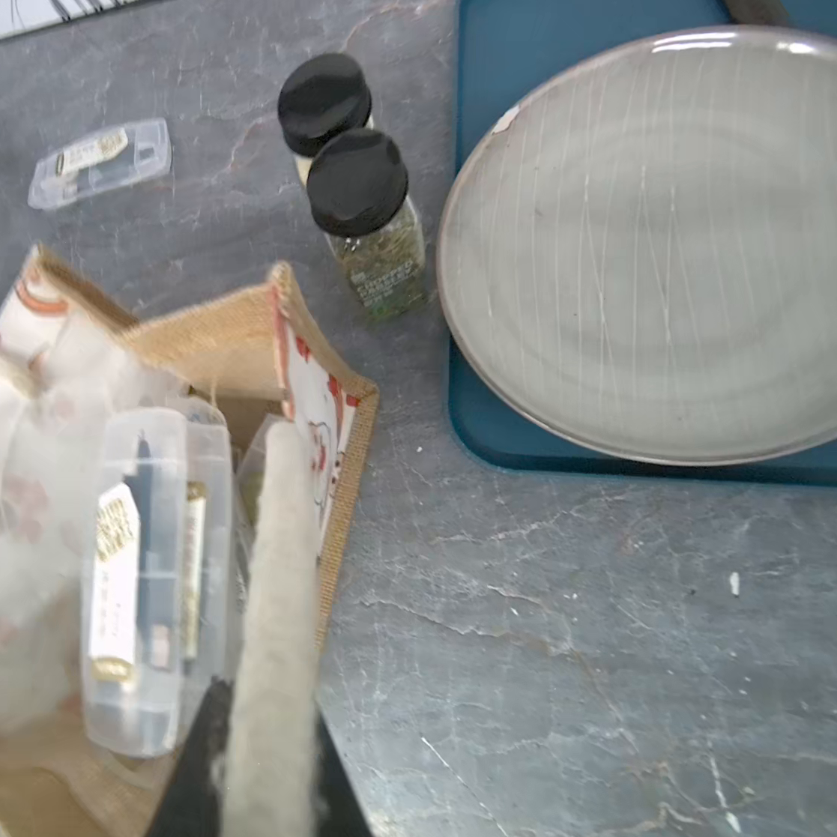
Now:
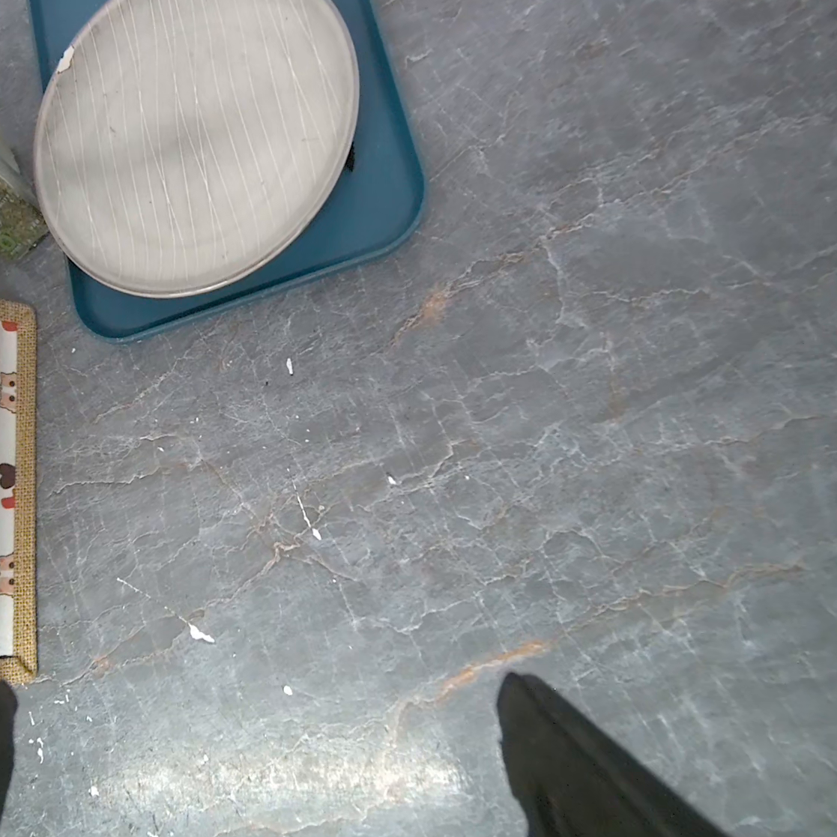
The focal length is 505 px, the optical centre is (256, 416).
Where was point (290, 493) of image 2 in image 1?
[700, 749]
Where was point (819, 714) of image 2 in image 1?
out of view
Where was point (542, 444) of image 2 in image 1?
out of view
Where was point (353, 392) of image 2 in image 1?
out of view
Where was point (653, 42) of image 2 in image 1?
out of view
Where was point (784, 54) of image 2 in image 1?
out of view
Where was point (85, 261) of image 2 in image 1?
[484, 366]
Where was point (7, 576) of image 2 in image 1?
hidden
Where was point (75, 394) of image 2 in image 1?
[411, 501]
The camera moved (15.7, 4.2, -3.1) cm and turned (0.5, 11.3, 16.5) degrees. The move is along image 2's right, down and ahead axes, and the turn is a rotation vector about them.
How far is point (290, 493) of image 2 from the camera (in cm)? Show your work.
In image 1: (700, 749)
Lens distortion: small, but non-square pixels can throw off triangulation
Depth by eye ~ 28.2 cm
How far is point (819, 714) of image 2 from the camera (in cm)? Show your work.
In image 1: out of view, so can't triangulate
Depth by eye ~ 21.4 cm
